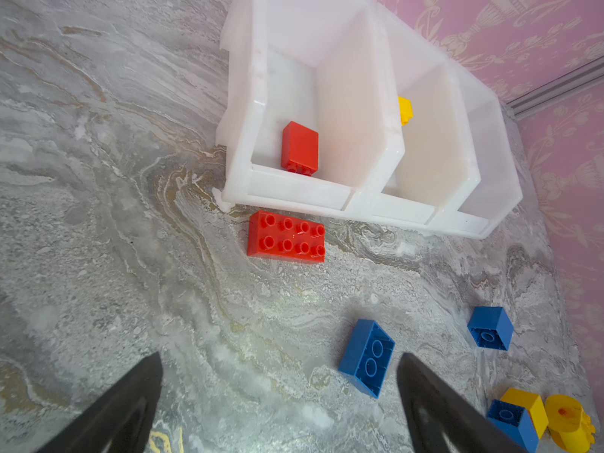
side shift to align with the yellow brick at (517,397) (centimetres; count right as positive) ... +31.2
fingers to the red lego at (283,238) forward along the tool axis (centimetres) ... 11.5
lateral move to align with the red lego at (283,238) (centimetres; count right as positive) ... +0.5
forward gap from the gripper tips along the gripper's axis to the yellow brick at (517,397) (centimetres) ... 13.5
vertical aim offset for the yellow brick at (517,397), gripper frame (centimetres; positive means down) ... +25.1
